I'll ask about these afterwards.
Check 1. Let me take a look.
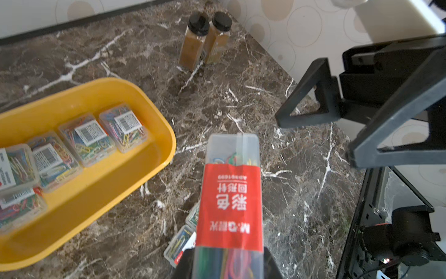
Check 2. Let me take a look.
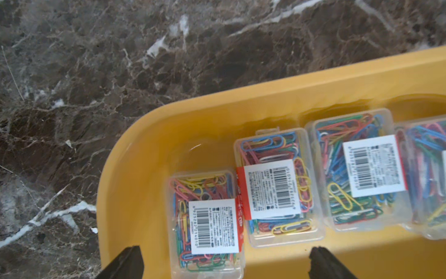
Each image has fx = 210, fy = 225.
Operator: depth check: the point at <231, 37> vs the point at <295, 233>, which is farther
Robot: point at <231, 37>
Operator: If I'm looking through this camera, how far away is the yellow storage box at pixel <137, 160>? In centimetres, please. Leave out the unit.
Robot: 11.8
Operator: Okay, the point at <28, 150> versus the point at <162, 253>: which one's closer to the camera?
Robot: point at <162, 253>
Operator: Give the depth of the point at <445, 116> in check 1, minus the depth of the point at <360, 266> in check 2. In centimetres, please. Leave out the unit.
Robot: -2.6
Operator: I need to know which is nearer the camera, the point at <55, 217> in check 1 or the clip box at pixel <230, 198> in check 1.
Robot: clip box at pixel <230, 198> in check 1
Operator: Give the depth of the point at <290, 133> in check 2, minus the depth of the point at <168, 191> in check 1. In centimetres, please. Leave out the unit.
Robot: -21.6
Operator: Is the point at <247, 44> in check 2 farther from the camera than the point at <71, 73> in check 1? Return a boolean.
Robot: False
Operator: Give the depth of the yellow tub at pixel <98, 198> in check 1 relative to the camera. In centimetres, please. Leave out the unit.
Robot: 30.4
